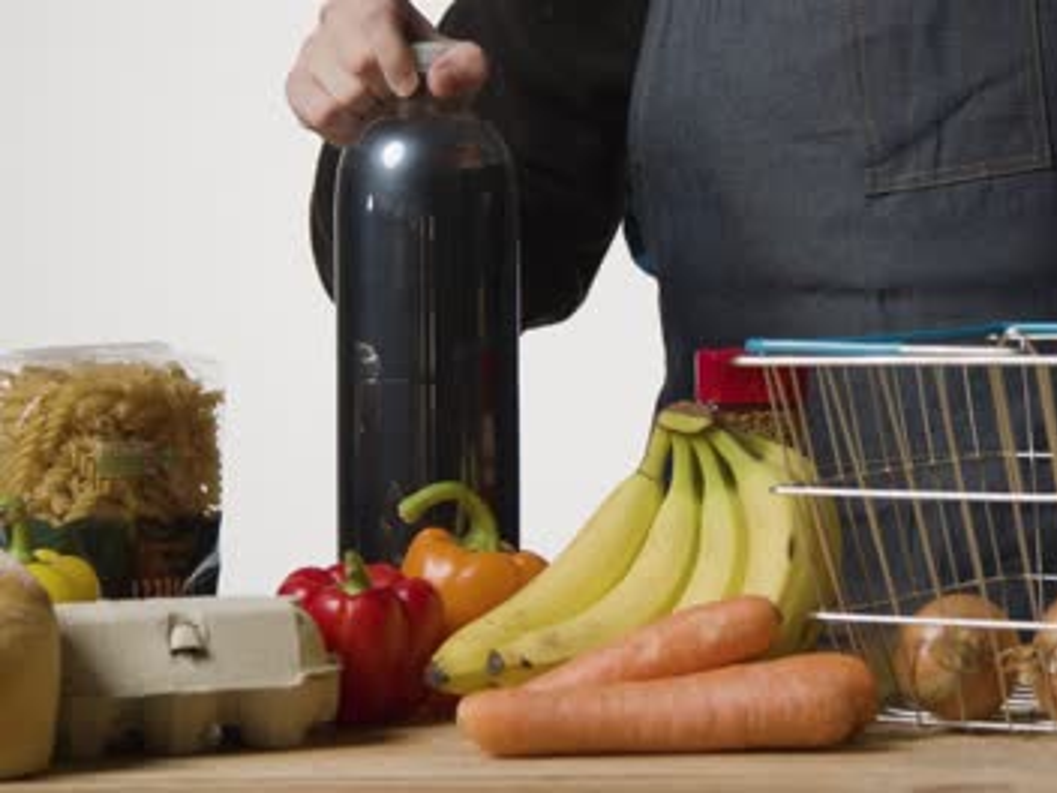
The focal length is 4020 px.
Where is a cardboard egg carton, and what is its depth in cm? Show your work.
Pixel: (190, 674)
Edges: (64, 680), (337, 671)
Apparent size = sqrt((337 - 64)^2 + (680 - 671)^2) = 273 px
Physical size ≈ 14.2 cm
Depth = focal length * physical size / apparent size = 4020 * 14.2 / 273 = 209.1 cm
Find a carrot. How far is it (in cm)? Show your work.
Pixel: (683, 710)
Edges: (460, 728), (875, 695)
Apparent size = sqrt((875 - 460)^2 + (728 - 695)^2) = 416 px
Physical size ≈ 21.2 cm
Depth = focal length * physical size / apparent size = 4020 * 21.2 / 416 = 204.9 cm
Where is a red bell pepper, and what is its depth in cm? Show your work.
Pixel: (373, 635)
Edges: (340, 566), (409, 713)
Apparent size = sqrt((409 - 340)^2 + (713 - 566)^2) = 162 px
Physical size ≈ 9.0 cm
Depth = focal length * physical size / apparent size = 4020 * 9.0 / 162 = 223.3 cm
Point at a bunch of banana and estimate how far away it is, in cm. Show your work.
Pixel: (662, 557)
Edges: (427, 674), (812, 476)
Apparent size = sqrt((812 - 427)^2 + (674 - 476)^2) = 433 px
Physical size ≈ 24.4 cm
Depth = focal length * physical size / apparent size = 4020 * 24.4 / 433 = 226.5 cm
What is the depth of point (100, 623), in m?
2.08
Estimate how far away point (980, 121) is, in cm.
289.5
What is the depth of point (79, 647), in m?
2.08
